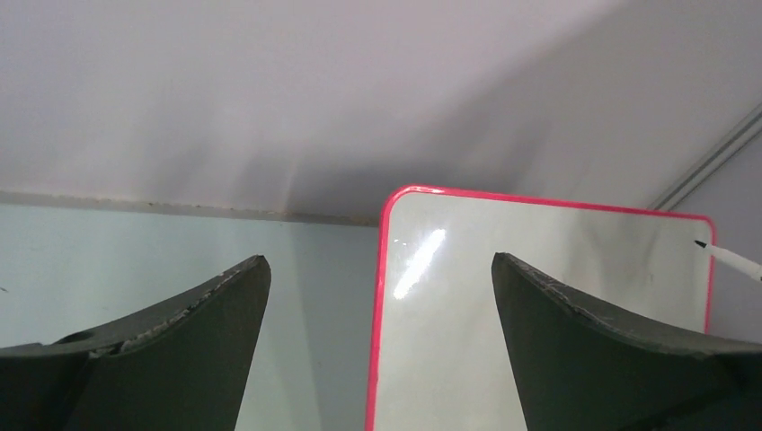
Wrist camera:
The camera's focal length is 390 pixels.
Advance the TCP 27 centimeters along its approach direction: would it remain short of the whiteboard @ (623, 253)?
no
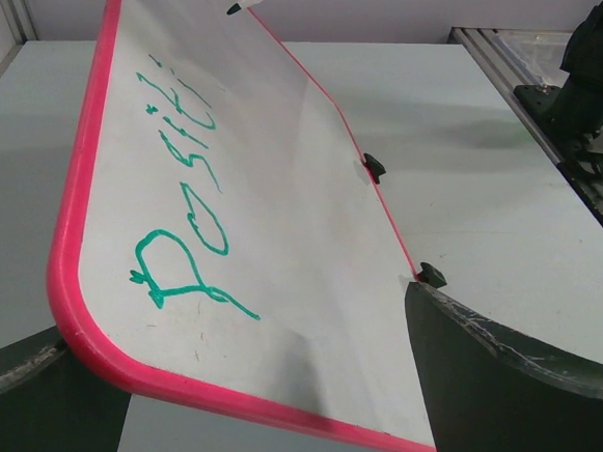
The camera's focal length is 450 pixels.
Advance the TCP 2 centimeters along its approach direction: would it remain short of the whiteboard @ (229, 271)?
no
